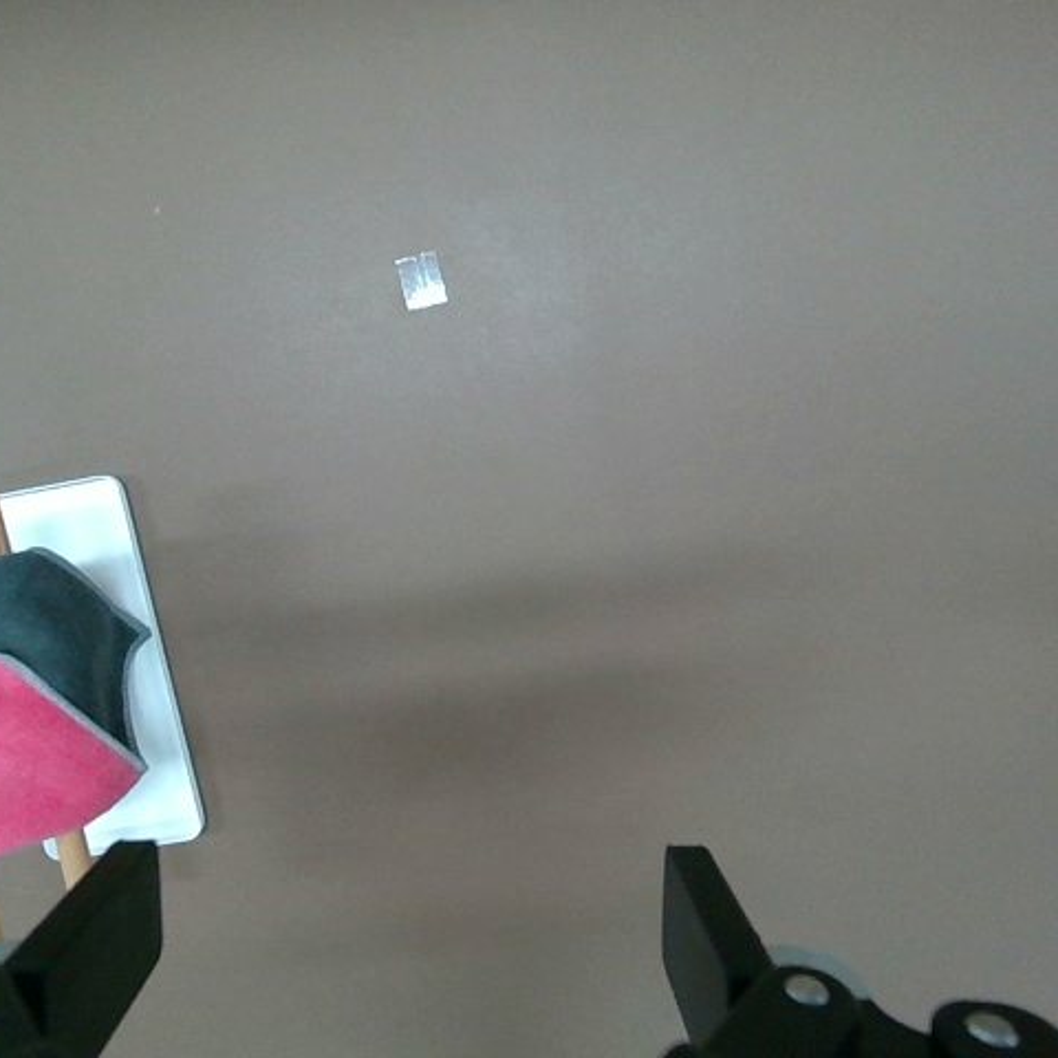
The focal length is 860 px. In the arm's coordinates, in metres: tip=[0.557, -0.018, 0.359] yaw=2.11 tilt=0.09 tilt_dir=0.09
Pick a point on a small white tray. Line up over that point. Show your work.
Small white tray: at (78, 519)
Spot straight below the gripper: (476, 537)
Offset right in the image ≈ -0.250 m
Offset up in the image ≈ 0.017 m
Image right, in the arm's axes = (cos(yaw), sin(yaw)) = (cos(2.11), sin(2.11)) = (-0.513, 0.858)
Image up, in the arm's axes = (-sin(yaw), cos(yaw)) = (-0.858, -0.513)
Move = offset right · image right + offset up · image up = -0.250 · (-0.513, 0.858) + 0.017 · (-0.858, -0.513) = (0.114, -0.223) m
New position = tip + move = (0.557, -0.018) + (0.114, -0.223) = (0.671, -0.241) m
Length of the move = √(0.114² + (-0.223)²) = 0.250 m
Already lined up (within 0.02 m)? 0.250 ≥ 0.02, so no
